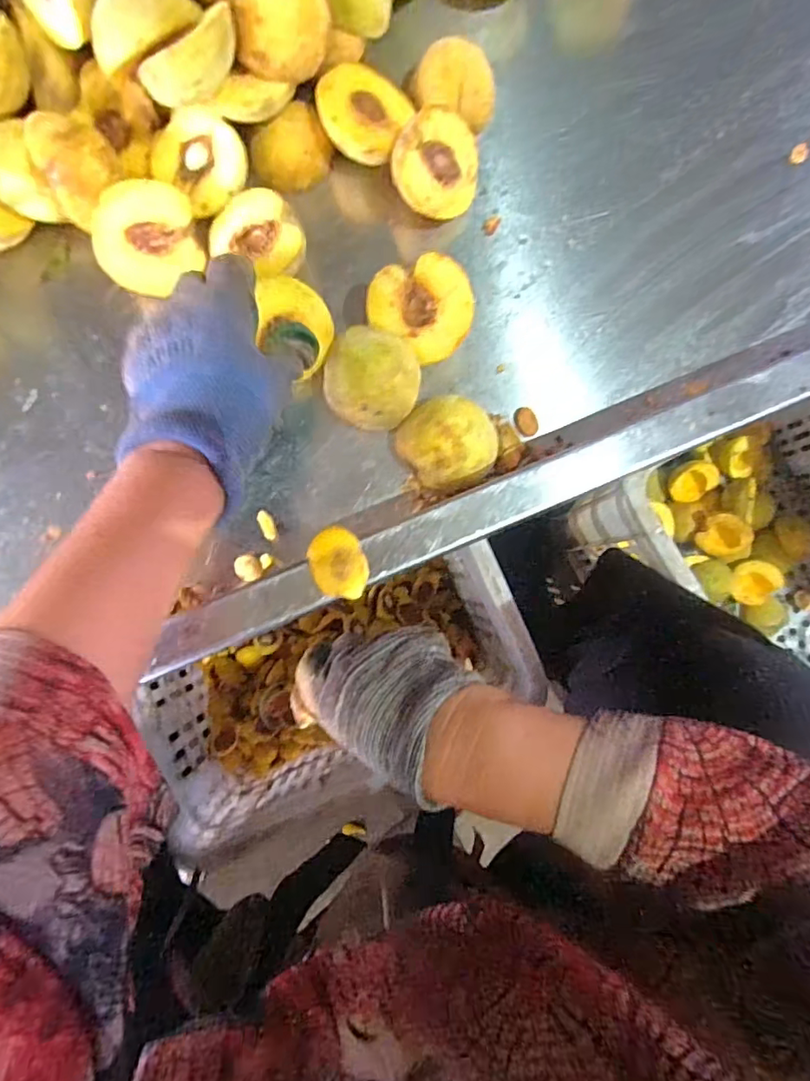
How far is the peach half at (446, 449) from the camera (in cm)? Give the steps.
Edge pixels: (393, 443), (499, 443)
Physical size: about 6.7 cm
Size in pixels = 499 - 393 = 106 px
Focal length: about 540 px
Distance from the camera = focal length * physical size / size in pixels = 540 * 6.7 / 106 = 34.1 cm
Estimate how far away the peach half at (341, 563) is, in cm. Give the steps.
Edge pixels: (337, 526), (337, 599)
Physical size: about 3.9 cm
Size in pixels = 599 - 526 = 73 px
Distance from the camera = focal length * physical size / size in pixels = 540 * 3.9 / 73 = 28.8 cm
